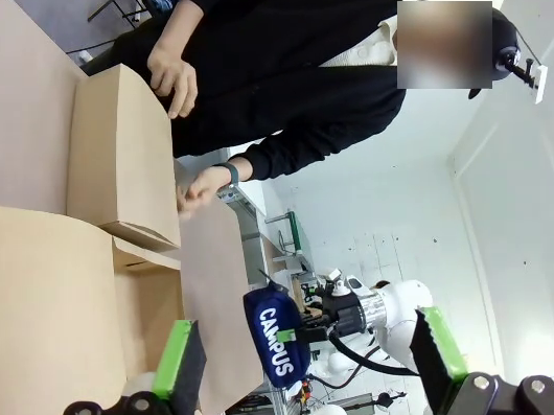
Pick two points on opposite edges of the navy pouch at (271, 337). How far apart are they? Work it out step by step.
Actual size ≈ 9.1 cm
Edges: (254, 343), (296, 329)
Size in the image = √((296 - 254)² + (343 - 329)²) = 44 px
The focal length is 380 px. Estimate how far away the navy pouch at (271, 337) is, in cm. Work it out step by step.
Distance from the camera = focal length × actual size / size in the image = 380 × 9.1 / 44 = 78.6 cm
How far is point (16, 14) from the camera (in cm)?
34.8
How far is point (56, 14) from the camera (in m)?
1.47
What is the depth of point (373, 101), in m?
0.81
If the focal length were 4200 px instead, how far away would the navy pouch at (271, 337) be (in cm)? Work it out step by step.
Distance from the camera = focal length × actual size / size in the image = 4200 × 9.1 / 44 = 868.6 cm
